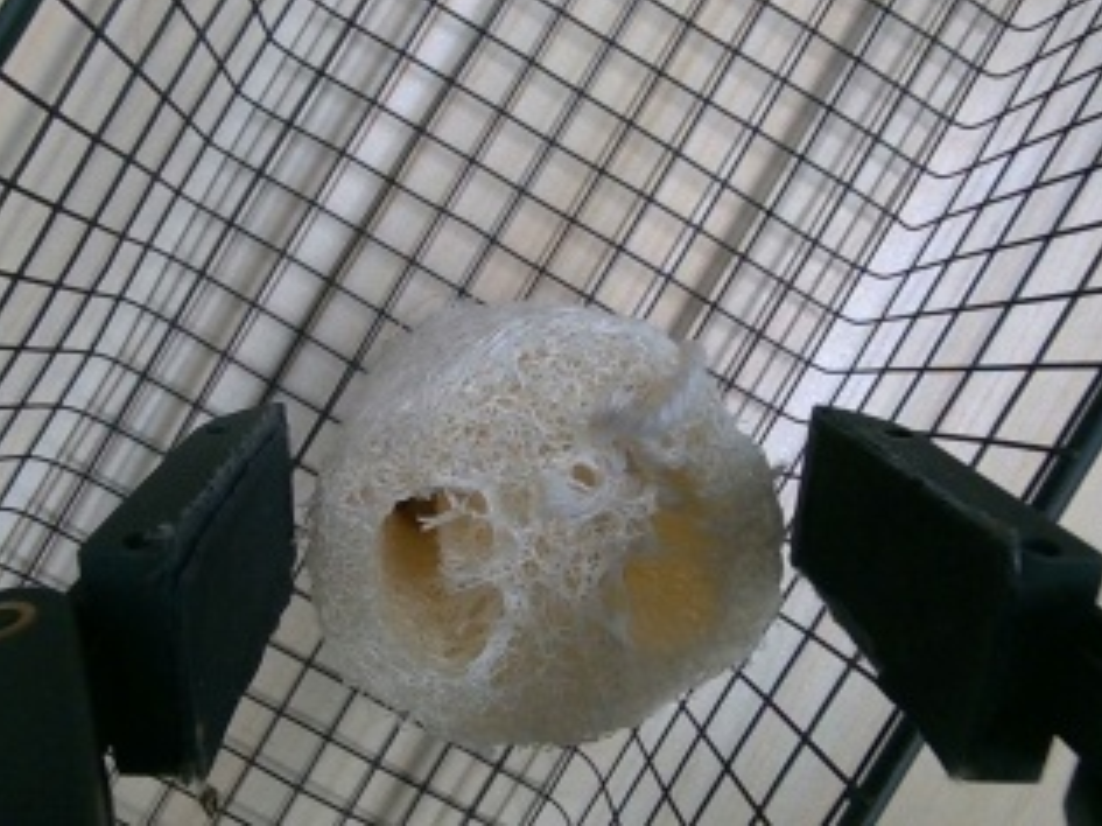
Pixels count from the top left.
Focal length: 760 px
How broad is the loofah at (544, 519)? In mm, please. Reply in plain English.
The loofah at (544, 519) is roughly 56 mm across.
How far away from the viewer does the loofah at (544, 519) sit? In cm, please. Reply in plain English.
The loofah at (544, 519) is at a depth of 9.3 cm.
